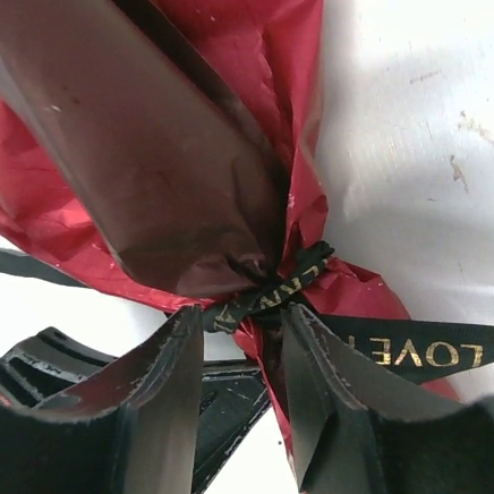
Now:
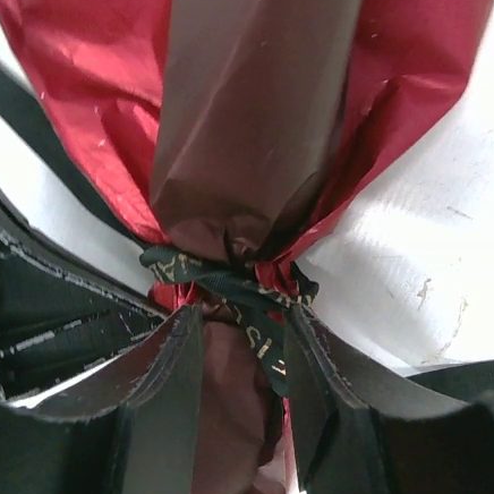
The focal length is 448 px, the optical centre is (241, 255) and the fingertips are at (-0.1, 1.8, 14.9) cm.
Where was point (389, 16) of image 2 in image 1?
out of view
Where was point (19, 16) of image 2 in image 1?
[17, 226]
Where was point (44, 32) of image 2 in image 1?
[37, 223]
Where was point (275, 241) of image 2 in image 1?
[275, 237]
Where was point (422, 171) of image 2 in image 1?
[363, 73]
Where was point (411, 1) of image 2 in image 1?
out of view
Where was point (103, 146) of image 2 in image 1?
[114, 267]
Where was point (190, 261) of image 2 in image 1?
[232, 301]
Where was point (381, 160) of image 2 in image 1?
[296, 100]
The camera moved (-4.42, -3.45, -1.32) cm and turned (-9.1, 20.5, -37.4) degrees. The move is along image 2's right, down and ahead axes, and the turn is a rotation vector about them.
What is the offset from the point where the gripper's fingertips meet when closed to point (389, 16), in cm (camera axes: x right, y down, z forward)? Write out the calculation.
Same point in image 1: out of view, so can't triangulate
Depth by eye: about 14.3 cm
Right of the camera = (x - centre x) * depth / focal length = (389 - 241) * 14.3 / 448 = 4.7 cm
Down from the camera = (y - centre y) * depth / focal length = (16 - 255) * 14.3 / 448 = -7.6 cm
From the fingertips = (right, down, depth) - fingertips = (4.7, -7.6, 14.3) - (-0.1, 1.8, 14.9) = (4.8, -9.4, -0.6) cm
Between the fingers? no
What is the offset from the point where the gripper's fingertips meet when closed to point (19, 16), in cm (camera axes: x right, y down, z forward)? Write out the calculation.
Same point in image 1: (17, 226)
Lens distortion: small
Without the rotation = (17, 226) rotated by (9.1, -20.5, 37.4) degrees = (-125, -102)
Shift in x = -125 - 19 = -144 px
Pixels from centre = -125 - 241 = -366 px
Depth = (focal length * move right - pixels from centre * move ahead) / shift = (448 * (-4.42) - (-366) * (-1.32)) / (-144) = (-1980.16 - 483.12) / (-144) = -2463.28 / (-144) = 17.1 cm
Right of the camera = (x - centre x) * depth / focal length = (19 - 241) * 17.1 / 448 = -8.5 cm
Down from the camera = (y - centre y) * depth / focal length = (16 - 255) * 17.1 / 448 = -9.1 cm
From the fingertips = (right, down, depth) - fingertips = (-8.5, -9.1, 17.1) - (-0.1, 1.8, 14.9) = (-8.4, -10.9, 2.2) cm
Between the fingers? no
